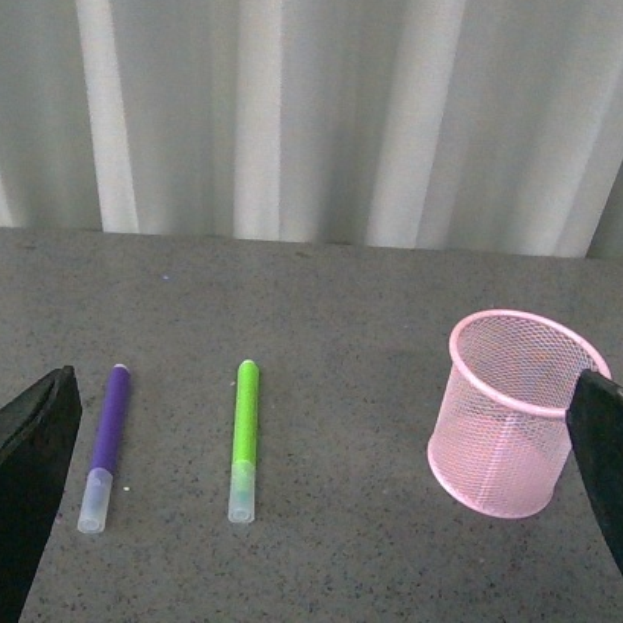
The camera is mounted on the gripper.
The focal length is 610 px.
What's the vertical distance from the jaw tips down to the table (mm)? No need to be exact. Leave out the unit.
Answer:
251
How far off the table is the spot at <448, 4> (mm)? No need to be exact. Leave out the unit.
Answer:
250
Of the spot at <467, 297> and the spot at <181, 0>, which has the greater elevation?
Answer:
spot at <181, 0>
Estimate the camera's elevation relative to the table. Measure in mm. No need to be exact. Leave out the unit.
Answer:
322
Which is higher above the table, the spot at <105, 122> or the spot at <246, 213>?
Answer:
spot at <105, 122>
